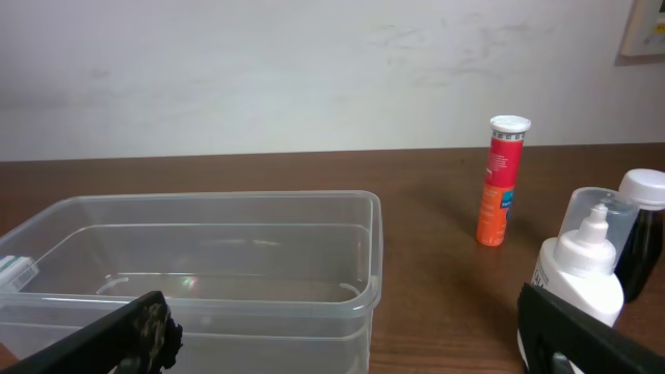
I need to move sideways to line up with the white pump bottle, and the move is fourteen centimetres to the right.
The Euclidean distance from the gripper fingertips to the white cap is twenty-eight centimetres.
The orange tube lies to the gripper's right.
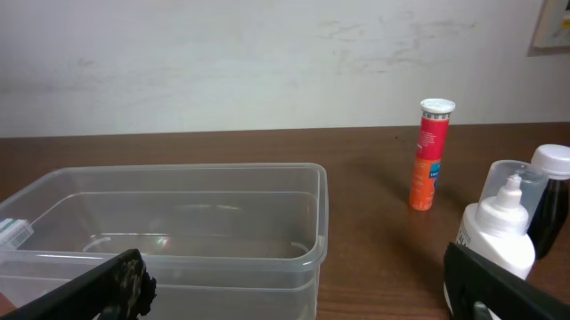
The Euclidean distance from the gripper fingertips to the container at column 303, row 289 is thirteen centimetres.
